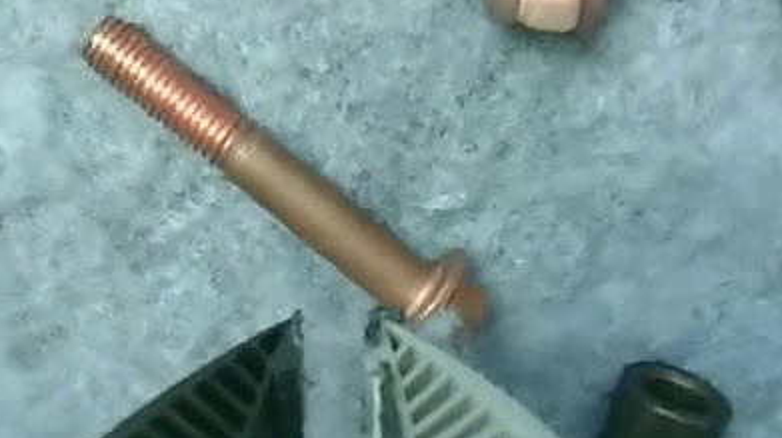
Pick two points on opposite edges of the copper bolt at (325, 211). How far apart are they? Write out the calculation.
Real size: about 7.6 cm
Endpoints: (86, 42), (483, 322)
Size in pixels = sqrt((483 - 86)^2 + (322 - 42)^2) = 486 px
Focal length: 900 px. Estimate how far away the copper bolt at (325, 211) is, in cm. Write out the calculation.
Depth = focal length * real size / size in pixels = 900 * 7.6 / 486 = 14.1 cm
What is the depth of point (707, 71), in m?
0.14
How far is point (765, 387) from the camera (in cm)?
15.6
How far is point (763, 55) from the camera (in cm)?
13.8
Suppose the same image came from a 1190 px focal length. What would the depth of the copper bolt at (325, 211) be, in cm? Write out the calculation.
Depth = focal length * real size / size in pixels = 1190 * 7.6 / 486 = 18.6 cm
